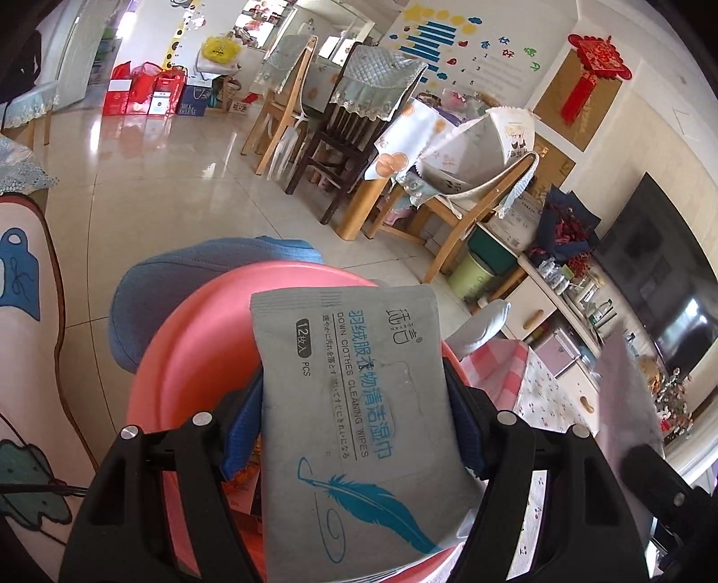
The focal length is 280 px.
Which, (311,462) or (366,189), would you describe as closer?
(311,462)

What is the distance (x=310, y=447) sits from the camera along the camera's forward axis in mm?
86

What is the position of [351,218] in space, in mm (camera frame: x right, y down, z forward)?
(-18, -367, 1326)

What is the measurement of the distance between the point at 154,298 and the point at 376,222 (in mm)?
1413

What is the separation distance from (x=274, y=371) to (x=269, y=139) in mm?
1740

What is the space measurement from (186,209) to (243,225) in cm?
28.2

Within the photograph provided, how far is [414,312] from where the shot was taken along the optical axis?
118 millimetres

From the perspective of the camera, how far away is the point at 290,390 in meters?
0.099

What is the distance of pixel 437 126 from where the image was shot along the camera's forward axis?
100.8 centimetres

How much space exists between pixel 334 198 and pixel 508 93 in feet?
4.724

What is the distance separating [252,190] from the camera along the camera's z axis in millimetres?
1355

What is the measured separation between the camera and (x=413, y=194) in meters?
1.298

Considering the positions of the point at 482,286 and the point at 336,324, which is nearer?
the point at 336,324

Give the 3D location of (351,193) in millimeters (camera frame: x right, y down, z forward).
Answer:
(-19, -528, 1401)

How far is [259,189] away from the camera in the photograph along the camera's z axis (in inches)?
54.73

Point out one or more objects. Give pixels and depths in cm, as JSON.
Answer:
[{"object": "blue cushion", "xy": [180, 287], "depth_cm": 18.1}, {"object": "pink bin", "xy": [188, 358], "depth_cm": 11.9}]

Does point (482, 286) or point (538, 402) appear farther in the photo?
point (482, 286)

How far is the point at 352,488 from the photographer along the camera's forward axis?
0.077m
